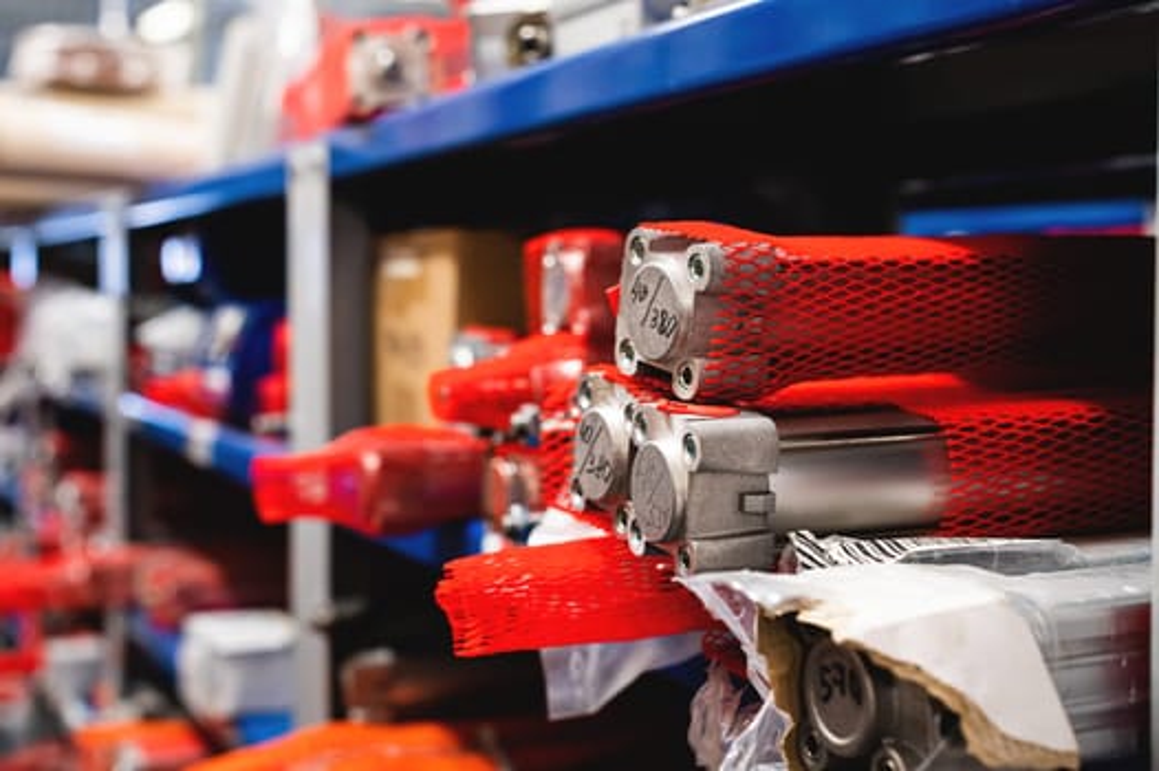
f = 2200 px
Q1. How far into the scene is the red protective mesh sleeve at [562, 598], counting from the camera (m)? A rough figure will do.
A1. 1.3 m.

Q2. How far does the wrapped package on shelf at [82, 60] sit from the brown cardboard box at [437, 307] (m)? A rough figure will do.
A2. 1.4 m.

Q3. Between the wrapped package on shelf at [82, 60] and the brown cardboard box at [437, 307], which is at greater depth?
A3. The wrapped package on shelf.

